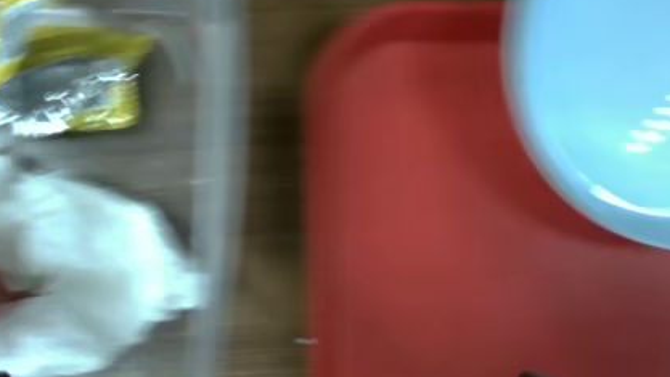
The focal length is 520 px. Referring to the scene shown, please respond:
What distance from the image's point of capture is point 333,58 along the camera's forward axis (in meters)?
0.25

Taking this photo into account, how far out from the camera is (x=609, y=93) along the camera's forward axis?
0.848 feet

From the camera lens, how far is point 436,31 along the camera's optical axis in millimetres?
262

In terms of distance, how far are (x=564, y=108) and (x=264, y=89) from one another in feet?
0.45

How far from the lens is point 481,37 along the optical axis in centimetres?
26.7

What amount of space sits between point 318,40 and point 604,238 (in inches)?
6.64

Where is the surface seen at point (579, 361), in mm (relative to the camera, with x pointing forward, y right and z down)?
(263, 117, 84)

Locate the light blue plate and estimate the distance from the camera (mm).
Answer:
(669, 69), 263 mm

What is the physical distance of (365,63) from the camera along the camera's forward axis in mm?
258

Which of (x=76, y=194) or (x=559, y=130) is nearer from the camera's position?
(x=76, y=194)

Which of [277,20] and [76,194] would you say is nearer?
[76,194]

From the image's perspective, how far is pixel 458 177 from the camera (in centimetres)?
26.1

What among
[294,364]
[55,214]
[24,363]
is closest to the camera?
[24,363]

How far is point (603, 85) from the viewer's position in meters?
0.26

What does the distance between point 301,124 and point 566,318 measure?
6.25 inches

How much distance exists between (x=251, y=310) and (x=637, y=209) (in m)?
0.18

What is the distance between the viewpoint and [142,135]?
0.24 m

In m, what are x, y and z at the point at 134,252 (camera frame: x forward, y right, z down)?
(0.200, -0.081, 0.026)
